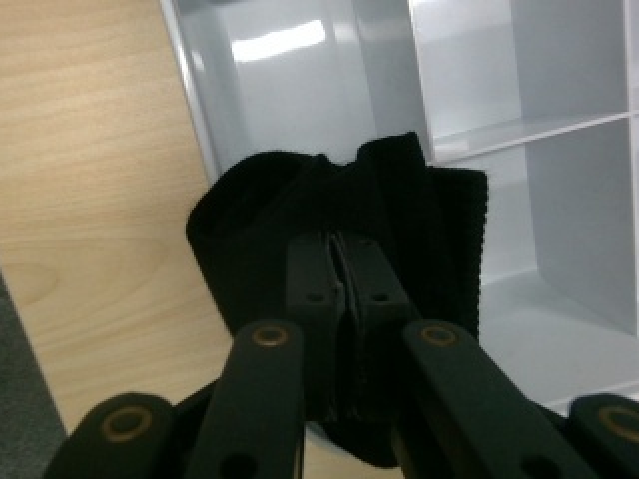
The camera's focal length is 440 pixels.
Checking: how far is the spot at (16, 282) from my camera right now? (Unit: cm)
17.4 cm.
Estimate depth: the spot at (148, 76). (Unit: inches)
6.4 in.
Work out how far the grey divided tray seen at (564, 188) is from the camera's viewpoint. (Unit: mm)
172 mm.
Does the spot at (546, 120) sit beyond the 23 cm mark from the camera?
No.
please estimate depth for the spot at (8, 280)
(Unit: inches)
6.8 in.
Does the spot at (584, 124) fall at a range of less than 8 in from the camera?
Yes.
